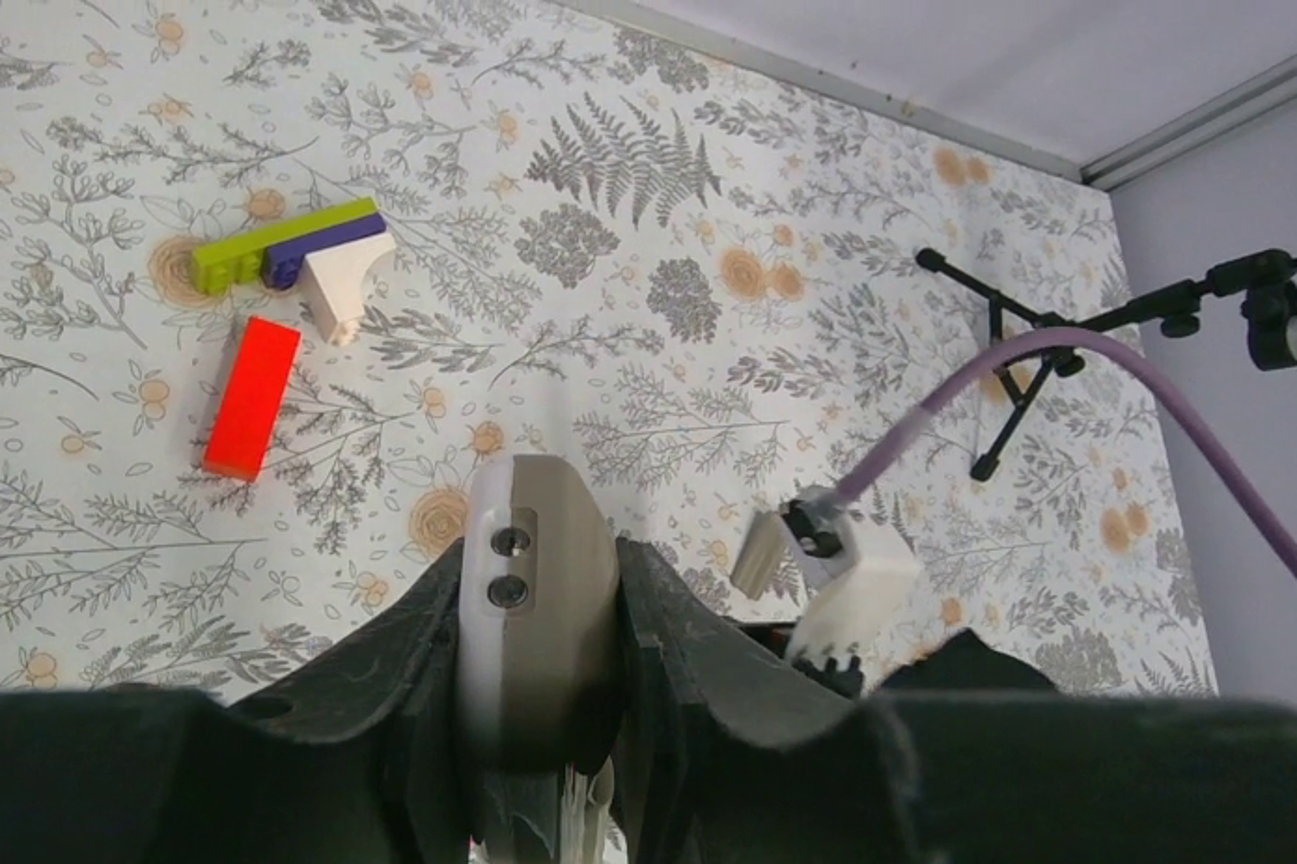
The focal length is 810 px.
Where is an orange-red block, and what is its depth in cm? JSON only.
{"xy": [258, 377], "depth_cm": 38.2}
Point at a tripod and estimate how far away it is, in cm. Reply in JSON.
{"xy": [1258, 271], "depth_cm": 50.0}
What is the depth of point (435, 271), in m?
0.465
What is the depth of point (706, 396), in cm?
53.3
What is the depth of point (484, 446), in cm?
45.4
